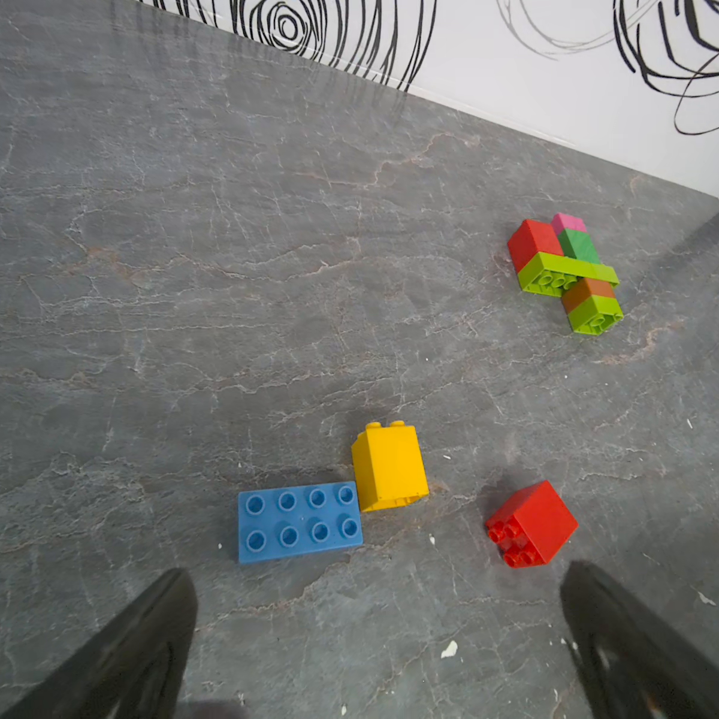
wondering how long the blue brick at pixel (292, 520) is
[m] Digits only. -> 0.063
